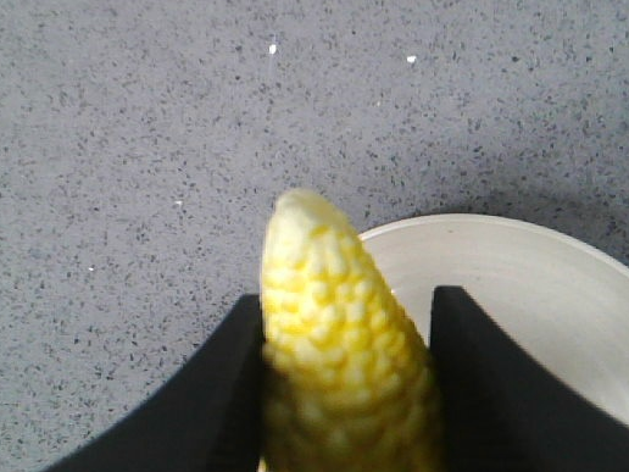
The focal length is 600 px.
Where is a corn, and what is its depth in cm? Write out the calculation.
Location: (352, 400)
Endpoints: (264, 344), (421, 342)
Apparent size = √((421 - 264)² + (344 - 342)²) = 157 px
True size ≈ 2.8 cm
Depth = focal length × true size / apparent size = 600 × 2.8 / 157 = 10.7 cm
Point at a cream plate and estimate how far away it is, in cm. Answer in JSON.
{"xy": [588, 317], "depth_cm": 23.0}
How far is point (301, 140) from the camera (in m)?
0.301
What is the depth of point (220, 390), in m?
0.083
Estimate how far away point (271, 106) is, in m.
0.312
